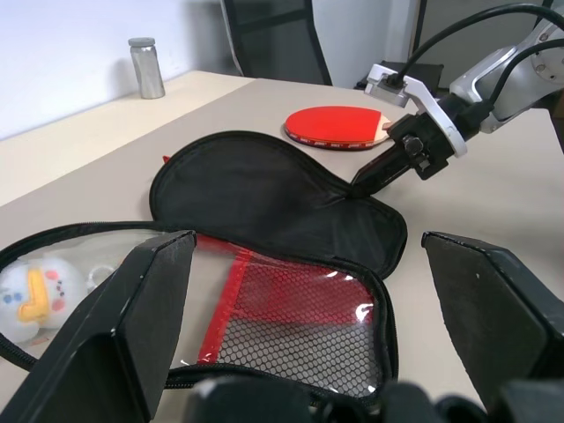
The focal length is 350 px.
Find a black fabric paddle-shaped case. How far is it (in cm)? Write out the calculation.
Pixel: (243, 187)
Endpoints: (166, 164), (405, 232)
Span in the image = √((405 − 166)² + (232 − 164)²) = 248 px
Actual span ≈ 26.5 cm
Depth = focal length × actual span / span in the image = 350 × 26.5 / 248 = 37.4 cm
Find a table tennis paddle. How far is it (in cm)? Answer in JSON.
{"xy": [322, 122], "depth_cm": 55.1}
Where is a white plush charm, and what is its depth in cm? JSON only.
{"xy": [41, 291], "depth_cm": 25.1}
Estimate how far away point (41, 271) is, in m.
0.26
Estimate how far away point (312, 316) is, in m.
0.24
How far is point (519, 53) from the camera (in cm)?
26.7
